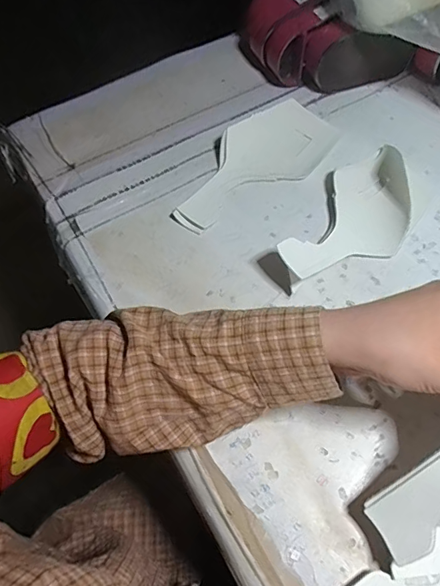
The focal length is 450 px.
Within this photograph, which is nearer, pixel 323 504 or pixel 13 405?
pixel 13 405

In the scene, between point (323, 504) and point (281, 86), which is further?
point (281, 86)

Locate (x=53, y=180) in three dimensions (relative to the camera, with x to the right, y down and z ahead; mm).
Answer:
(-175, -118, 473)

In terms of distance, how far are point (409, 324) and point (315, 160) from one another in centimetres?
28.4

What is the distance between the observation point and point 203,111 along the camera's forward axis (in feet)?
1.69

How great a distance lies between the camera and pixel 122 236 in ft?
1.42

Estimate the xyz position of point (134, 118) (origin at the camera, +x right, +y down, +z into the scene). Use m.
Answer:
(-0.097, -0.199, 0.513)

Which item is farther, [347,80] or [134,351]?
[347,80]

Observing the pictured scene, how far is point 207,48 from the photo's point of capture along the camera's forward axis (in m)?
0.57

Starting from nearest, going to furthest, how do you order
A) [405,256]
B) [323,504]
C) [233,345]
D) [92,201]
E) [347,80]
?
[233,345] → [323,504] → [405,256] → [92,201] → [347,80]

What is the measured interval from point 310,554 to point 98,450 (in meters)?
0.16

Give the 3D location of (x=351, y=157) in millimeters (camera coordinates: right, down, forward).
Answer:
(138, -142, 473)

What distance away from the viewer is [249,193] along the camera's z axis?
17.79 inches

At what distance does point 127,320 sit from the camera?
29.8cm

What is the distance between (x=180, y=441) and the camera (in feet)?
0.99

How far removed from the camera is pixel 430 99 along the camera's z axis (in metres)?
0.51

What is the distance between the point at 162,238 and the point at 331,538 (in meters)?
0.28

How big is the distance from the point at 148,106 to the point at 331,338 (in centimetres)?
39.7

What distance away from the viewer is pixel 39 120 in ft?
1.71

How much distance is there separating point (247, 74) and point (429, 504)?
0.49m

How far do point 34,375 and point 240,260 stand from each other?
200 millimetres

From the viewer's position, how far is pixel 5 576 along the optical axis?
192 mm

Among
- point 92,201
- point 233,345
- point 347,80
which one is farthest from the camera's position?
point 347,80
